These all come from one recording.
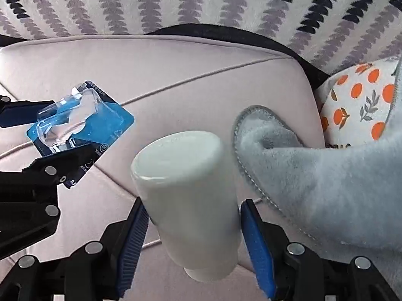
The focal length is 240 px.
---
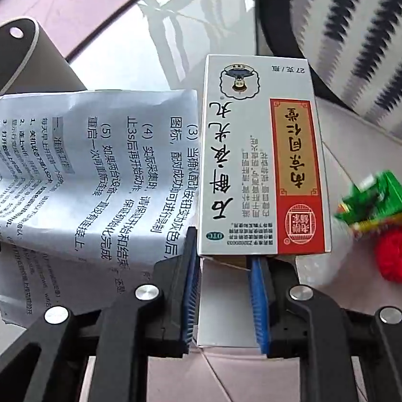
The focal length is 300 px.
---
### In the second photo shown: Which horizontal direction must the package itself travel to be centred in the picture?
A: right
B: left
B

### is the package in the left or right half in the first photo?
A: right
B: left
B

